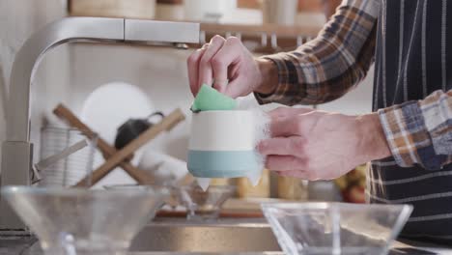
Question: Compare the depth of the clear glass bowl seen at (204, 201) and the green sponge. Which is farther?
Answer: the clear glass bowl

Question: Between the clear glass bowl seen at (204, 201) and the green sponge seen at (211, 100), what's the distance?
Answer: around 3.4 ft

